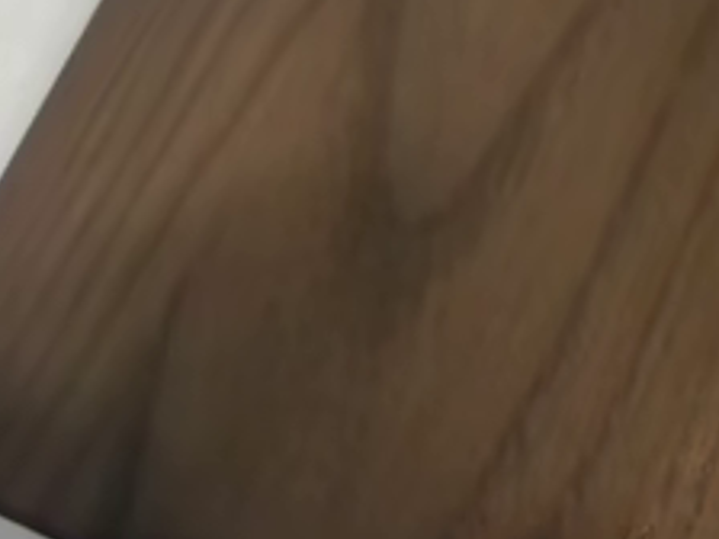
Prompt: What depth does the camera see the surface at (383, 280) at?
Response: 18.5 cm

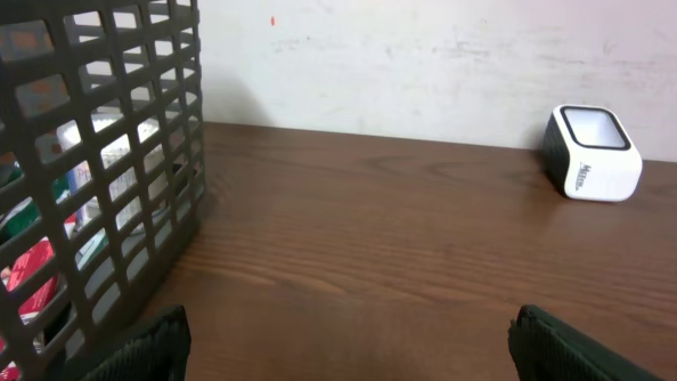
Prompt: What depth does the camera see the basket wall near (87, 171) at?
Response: 21.2 cm

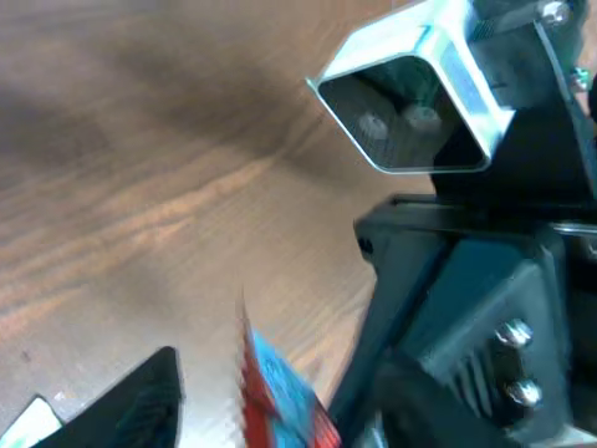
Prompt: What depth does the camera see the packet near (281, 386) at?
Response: 9.3 cm

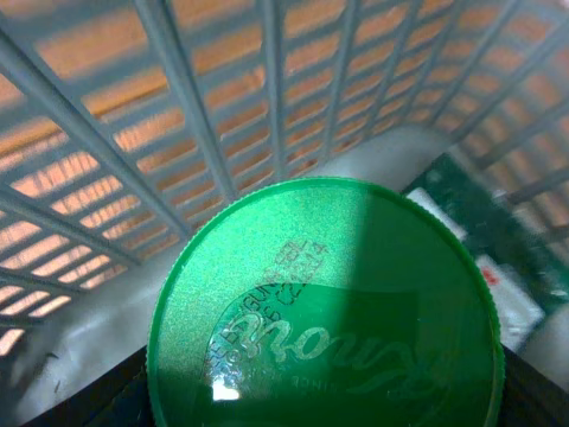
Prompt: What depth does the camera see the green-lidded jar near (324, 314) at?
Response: 6.9 cm

